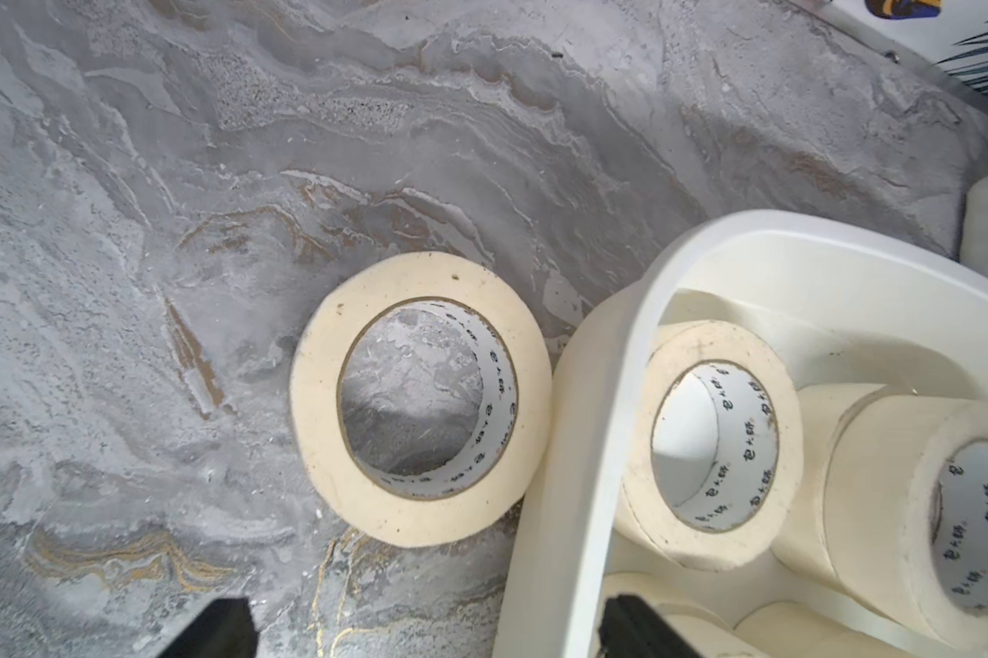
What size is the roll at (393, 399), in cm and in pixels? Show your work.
Real size ~ 11.1 cm
Endpoints: (291, 399), (549, 399)
Apparent size = 549 - 291 = 258 px
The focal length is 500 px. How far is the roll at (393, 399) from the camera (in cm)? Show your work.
Distance = focal length * real size / apparent size = 500 * 11.1 / 258 = 21.5 cm
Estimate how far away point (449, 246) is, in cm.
25.0
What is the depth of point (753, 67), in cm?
31.2
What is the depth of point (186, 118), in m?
0.217
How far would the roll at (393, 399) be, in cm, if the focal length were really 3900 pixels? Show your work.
Distance = focal length * real size / apparent size = 3900 * 11.1 / 258 = 167.8 cm
